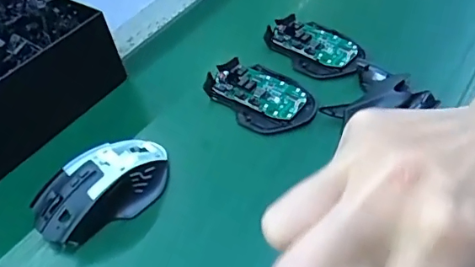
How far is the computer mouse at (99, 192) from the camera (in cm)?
40.5
